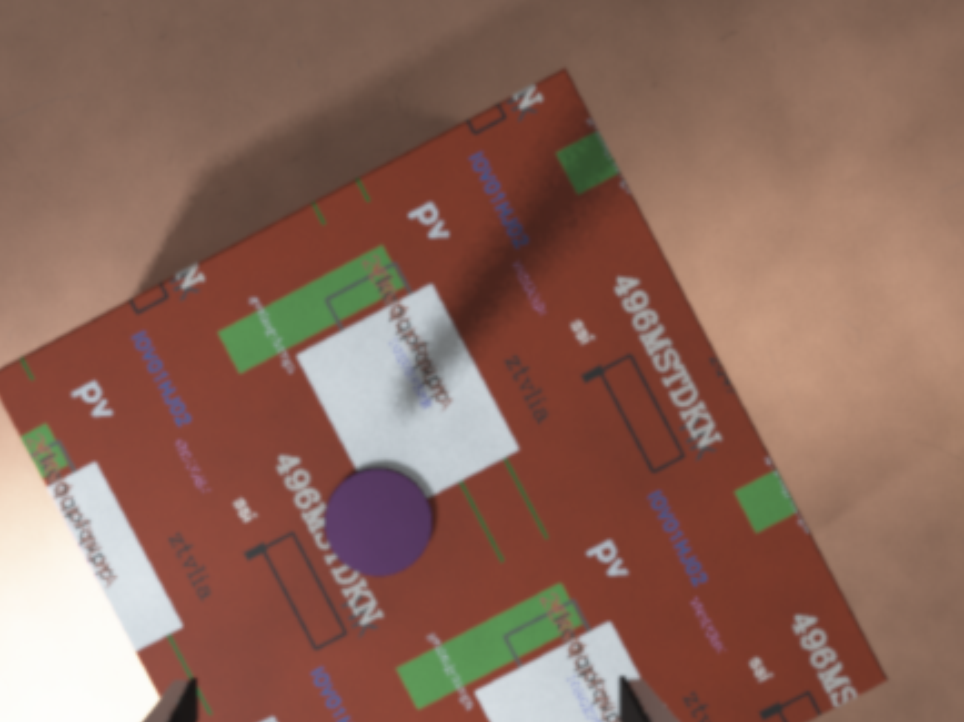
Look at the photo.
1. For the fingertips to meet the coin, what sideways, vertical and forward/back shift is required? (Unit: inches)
0.2 left; 0.5 up; 1.9 forward
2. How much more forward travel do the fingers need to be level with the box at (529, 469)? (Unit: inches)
2.0
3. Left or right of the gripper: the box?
right
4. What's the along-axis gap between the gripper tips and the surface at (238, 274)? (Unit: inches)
2.0
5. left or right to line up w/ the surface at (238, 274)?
left
